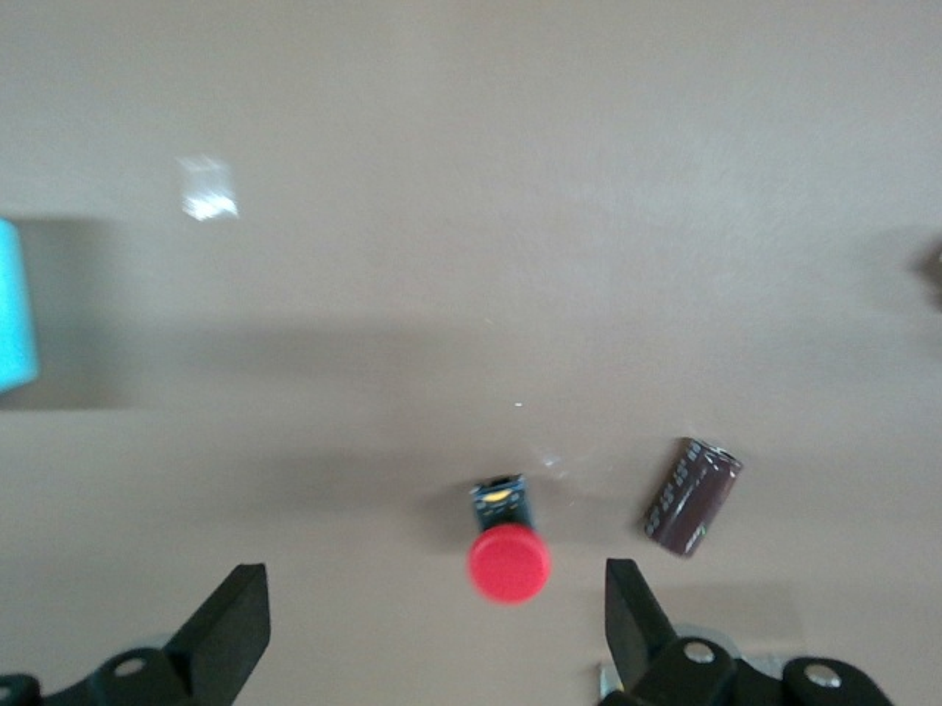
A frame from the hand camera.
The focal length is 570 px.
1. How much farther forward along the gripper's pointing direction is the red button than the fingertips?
9.8 centimeters
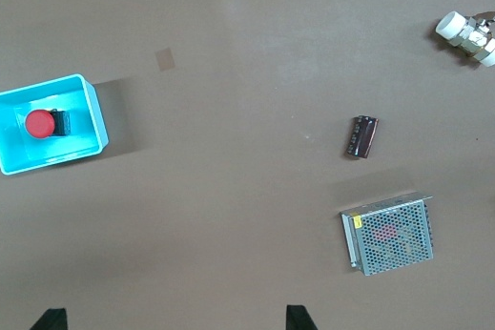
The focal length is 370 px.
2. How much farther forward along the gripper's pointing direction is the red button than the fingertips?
33.0 centimeters
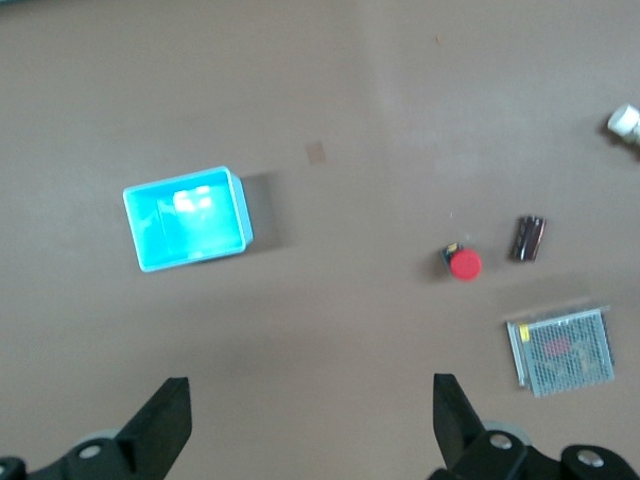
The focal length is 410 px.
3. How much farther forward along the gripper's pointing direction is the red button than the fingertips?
34.6 centimeters
